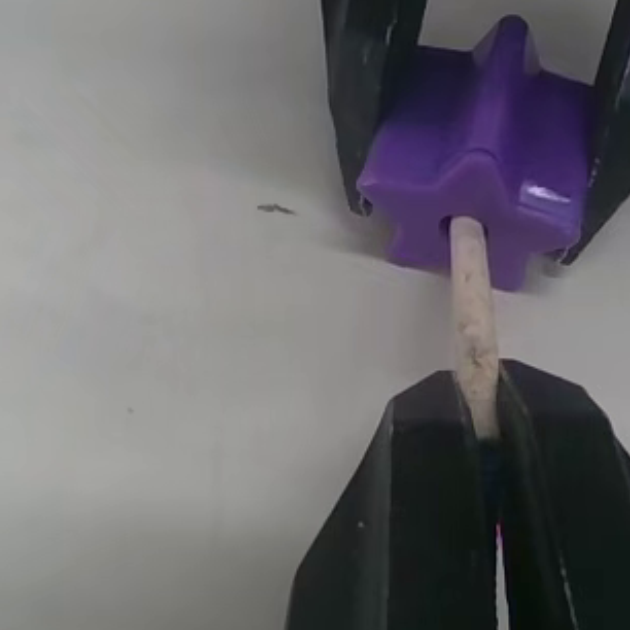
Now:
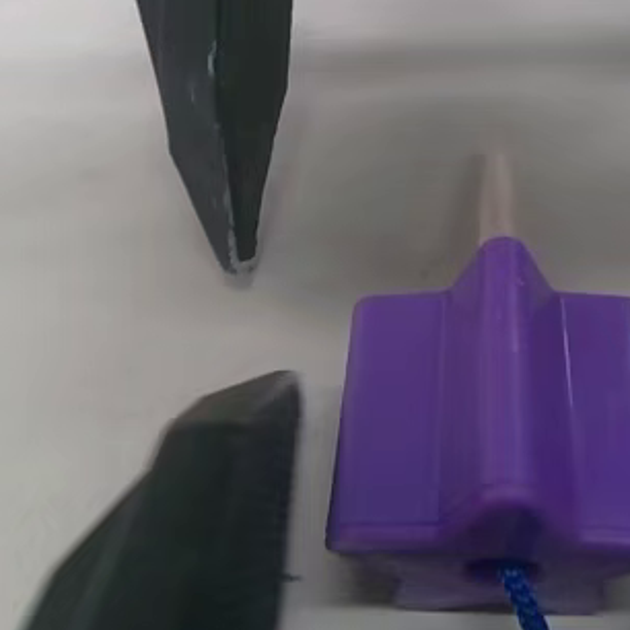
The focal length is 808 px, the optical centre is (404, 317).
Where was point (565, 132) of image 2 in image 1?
out of view
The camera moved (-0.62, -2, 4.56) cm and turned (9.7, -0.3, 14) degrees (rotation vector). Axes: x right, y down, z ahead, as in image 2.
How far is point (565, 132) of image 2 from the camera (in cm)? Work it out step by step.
Match in image 1: out of view, so can't triangulate
Depth ≈ 13.4 cm
